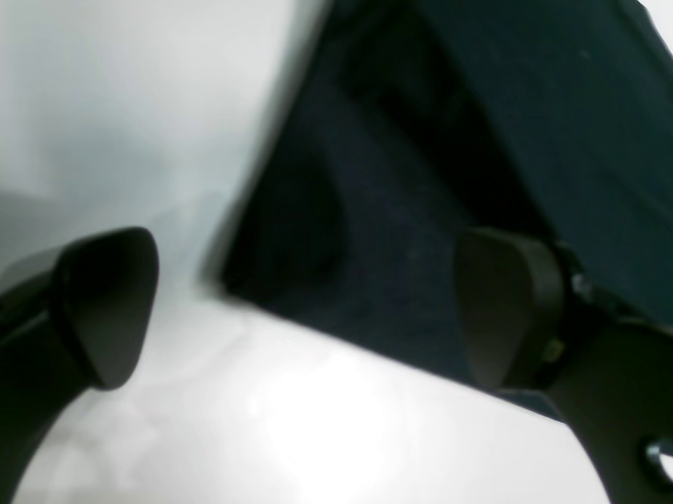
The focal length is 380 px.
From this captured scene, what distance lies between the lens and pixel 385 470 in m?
0.151

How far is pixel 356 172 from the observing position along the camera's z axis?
0.153m

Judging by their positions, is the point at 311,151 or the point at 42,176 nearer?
the point at 42,176

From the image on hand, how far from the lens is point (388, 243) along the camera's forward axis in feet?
0.518

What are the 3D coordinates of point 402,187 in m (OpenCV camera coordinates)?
(0.027, -0.027, 0.164)

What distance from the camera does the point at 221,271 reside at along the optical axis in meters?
0.125

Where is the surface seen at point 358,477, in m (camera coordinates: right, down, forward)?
(0.008, 0.086, 0.145)

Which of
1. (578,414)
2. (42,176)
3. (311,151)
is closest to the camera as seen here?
(578,414)

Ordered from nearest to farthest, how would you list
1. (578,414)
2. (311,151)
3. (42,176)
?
(578,414) → (42,176) → (311,151)

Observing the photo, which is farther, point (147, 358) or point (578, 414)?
point (147, 358)

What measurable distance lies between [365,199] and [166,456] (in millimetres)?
113

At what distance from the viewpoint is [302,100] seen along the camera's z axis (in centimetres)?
14.3

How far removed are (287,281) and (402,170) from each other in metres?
0.070

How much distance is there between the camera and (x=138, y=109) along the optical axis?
4.55 inches

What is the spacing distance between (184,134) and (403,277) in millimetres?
99

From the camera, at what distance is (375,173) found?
0.157 meters

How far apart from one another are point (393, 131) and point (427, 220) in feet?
0.133

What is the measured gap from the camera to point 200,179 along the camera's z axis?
124mm

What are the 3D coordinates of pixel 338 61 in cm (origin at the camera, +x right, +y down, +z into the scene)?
(0.1, -7.6, 15.2)

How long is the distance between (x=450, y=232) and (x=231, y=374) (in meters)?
0.111

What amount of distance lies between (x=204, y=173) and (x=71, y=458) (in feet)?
0.306

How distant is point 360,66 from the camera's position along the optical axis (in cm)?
15.7

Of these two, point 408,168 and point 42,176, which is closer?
point 42,176
